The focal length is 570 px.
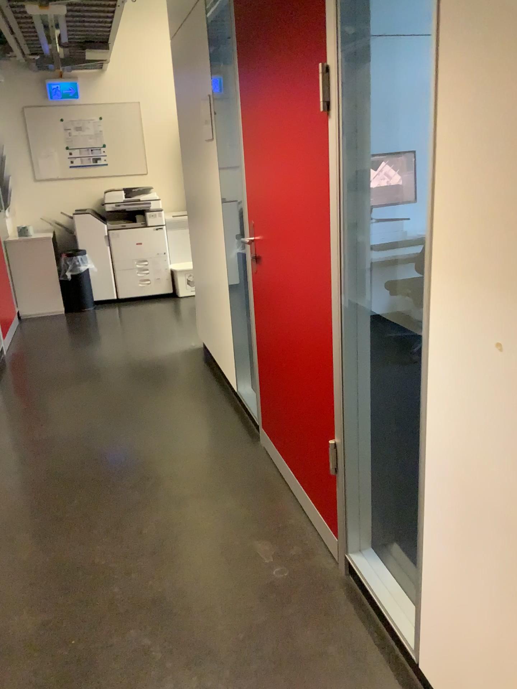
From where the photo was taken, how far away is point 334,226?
1.62 m

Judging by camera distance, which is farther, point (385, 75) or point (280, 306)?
point (280, 306)

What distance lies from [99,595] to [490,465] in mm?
1454

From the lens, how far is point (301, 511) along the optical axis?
92.0 inches

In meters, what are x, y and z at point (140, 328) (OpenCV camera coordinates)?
(-1.02, -0.07, 4.95)

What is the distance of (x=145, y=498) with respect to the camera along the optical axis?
2.49 meters

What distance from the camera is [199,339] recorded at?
444cm

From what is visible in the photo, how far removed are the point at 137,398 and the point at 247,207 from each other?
1564 mm

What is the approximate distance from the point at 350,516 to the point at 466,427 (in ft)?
2.83

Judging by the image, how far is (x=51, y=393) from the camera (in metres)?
3.67

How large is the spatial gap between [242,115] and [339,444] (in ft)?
4.50

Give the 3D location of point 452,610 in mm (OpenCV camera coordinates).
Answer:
(439, 618, 1284)

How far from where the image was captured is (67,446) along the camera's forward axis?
2.96m

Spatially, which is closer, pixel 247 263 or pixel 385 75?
pixel 385 75

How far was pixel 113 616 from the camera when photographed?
1.85 meters

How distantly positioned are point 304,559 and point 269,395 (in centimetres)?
78

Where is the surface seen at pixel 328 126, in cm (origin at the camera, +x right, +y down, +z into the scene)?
(20, -58, 158)

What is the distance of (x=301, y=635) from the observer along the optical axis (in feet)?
5.67

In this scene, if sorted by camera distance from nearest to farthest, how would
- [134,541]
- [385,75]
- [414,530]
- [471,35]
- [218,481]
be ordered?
[471,35] → [385,75] → [414,530] → [134,541] → [218,481]

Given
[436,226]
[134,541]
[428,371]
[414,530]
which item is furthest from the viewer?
[134,541]

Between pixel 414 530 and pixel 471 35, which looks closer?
pixel 471 35

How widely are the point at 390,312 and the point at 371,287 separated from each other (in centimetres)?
11

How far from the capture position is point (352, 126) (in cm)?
152
